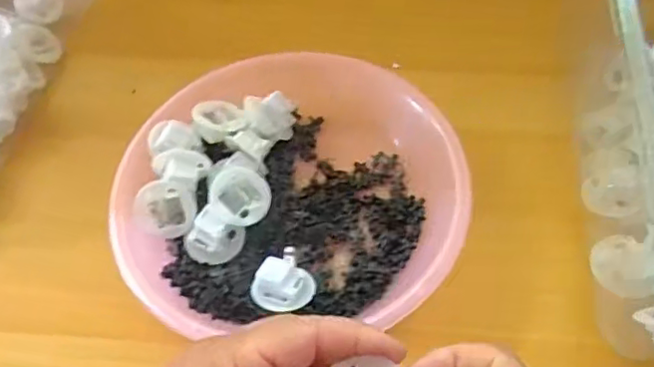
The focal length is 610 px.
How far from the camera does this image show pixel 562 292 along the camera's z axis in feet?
1.068

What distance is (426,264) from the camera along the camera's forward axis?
0.307 meters

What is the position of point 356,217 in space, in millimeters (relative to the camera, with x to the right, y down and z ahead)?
(17, 20, 354)

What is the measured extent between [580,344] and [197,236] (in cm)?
20.6

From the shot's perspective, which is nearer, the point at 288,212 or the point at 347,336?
the point at 347,336

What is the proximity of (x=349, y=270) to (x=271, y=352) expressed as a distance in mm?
131

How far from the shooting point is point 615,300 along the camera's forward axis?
30.7 cm

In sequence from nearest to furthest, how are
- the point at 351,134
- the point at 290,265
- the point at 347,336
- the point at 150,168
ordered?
the point at 347,336 → the point at 290,265 → the point at 150,168 → the point at 351,134

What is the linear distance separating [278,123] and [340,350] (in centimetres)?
18.2

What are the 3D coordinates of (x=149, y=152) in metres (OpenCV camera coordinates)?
(-0.102, -0.018, 0.351)

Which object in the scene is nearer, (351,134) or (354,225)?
(354,225)

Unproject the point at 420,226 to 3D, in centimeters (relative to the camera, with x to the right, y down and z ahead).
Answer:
(5.2, 2.4, 34.1)

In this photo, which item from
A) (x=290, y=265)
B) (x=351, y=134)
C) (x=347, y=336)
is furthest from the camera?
(x=351, y=134)

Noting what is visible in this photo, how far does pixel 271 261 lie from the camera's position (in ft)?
1.056

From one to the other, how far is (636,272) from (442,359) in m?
0.140

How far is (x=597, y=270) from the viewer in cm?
32.1

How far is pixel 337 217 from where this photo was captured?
1.159 feet

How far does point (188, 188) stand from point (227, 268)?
5.0 centimetres

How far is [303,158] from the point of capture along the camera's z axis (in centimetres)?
38.3

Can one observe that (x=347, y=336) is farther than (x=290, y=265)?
No

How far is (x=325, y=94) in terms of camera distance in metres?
0.393

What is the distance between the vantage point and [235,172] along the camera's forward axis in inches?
13.45

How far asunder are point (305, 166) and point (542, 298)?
156 mm
